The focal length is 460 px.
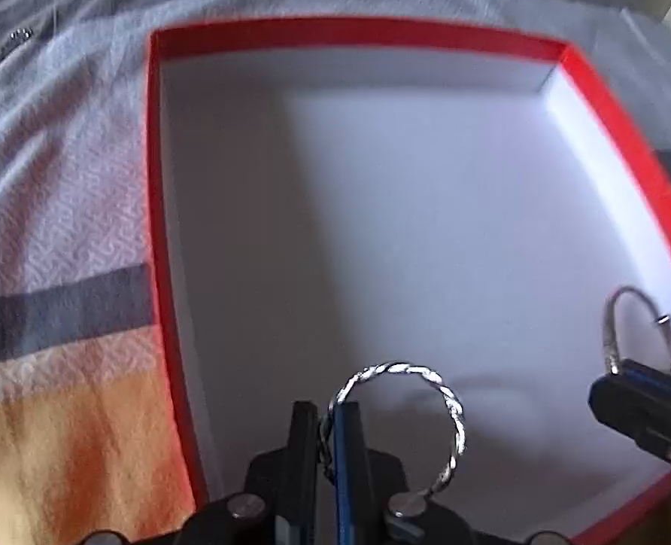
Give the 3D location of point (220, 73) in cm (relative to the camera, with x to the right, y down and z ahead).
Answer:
(-4.7, -8.2, 17.3)

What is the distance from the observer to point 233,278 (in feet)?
0.49

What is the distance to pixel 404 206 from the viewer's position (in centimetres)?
17.7

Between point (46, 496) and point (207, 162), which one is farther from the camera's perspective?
point (207, 162)

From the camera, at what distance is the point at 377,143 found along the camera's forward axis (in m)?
0.19

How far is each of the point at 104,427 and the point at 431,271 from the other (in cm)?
12.1

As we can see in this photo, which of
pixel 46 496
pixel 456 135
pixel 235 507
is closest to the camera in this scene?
pixel 235 507

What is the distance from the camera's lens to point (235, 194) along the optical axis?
0.17m

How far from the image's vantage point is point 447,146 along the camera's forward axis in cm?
19.7

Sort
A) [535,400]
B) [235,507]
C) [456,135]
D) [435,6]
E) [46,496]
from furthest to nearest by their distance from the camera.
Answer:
[435,6] → [456,135] → [535,400] → [46,496] → [235,507]

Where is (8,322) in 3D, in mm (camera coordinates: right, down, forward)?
(-107, 15, 124)

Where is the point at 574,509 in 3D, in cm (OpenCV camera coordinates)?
(8.5, 8.3, 13.2)

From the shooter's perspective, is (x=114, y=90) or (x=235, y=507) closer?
(x=235, y=507)

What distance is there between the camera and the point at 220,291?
0.15 m

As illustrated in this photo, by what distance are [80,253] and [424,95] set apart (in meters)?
0.17

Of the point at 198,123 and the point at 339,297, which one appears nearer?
the point at 339,297

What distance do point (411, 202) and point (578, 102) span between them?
11.7 cm

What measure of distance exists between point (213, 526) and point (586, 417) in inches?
5.57

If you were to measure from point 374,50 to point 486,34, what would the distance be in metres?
0.06

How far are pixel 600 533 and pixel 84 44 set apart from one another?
0.31 metres

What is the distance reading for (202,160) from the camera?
0.17 m

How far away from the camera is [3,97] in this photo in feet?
0.59

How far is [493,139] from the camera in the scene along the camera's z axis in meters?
0.21
